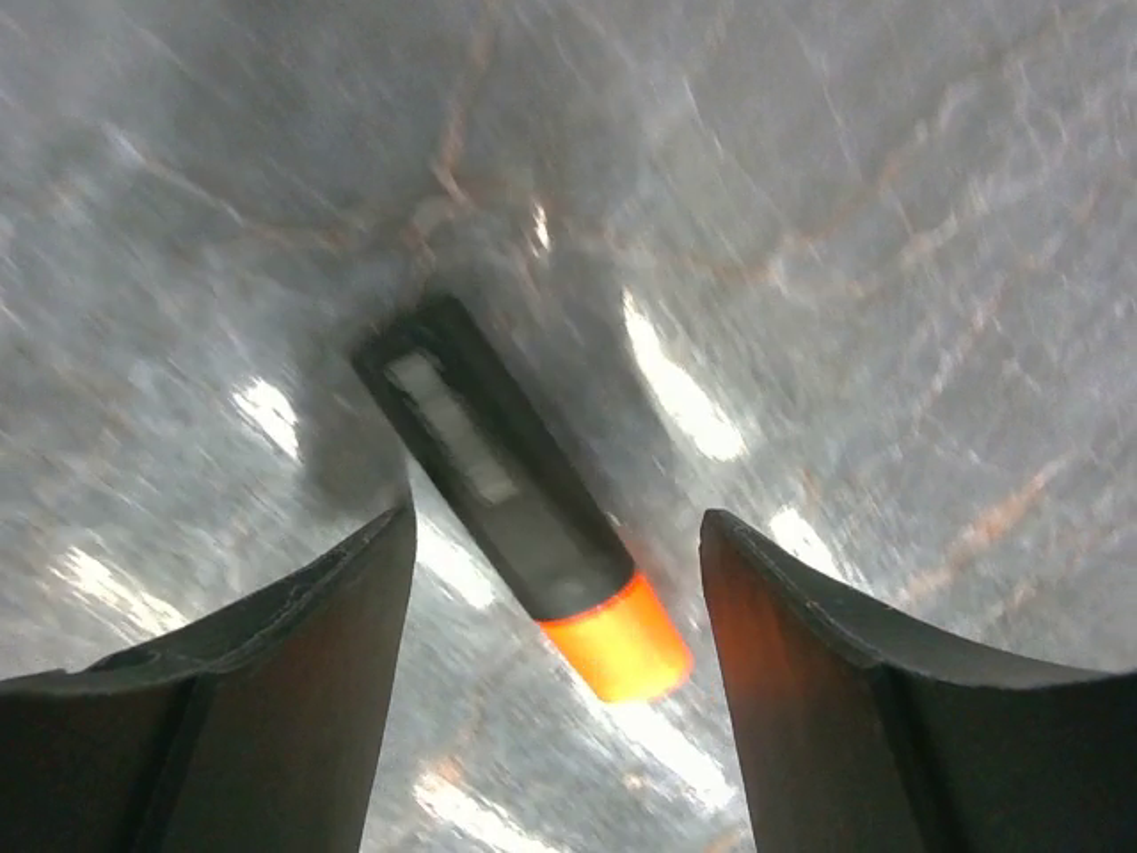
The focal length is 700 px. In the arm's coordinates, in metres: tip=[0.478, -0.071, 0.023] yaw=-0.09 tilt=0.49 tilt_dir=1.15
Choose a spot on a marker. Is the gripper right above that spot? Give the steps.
Marker: at (452, 400)
Where the gripper would land: (556, 525)
Error right in the image ≈ -0.020 m
Error up in the image ≈ 0.032 m
Image right, in the arm's axes = (cos(yaw), sin(yaw)) = (cos(-0.09), sin(-0.09)) = (0.996, -0.090)
Image up, in the arm's axes = (-sin(yaw), cos(yaw)) = (0.090, 0.996)
Move = error right · image right + error up · image up = -0.020 · (0.996, -0.090) + 0.032 · (0.090, 0.996) = (-0.017, 0.034) m
Goal = tip + move = (0.478, -0.071) + (-0.017, 0.034) = (0.461, -0.037) m
Length of the move = √((-0.017)² + 0.034²) = 0.038 m
Lined up (within 0.02 m)? 0.038 ≥ 0.02, so no
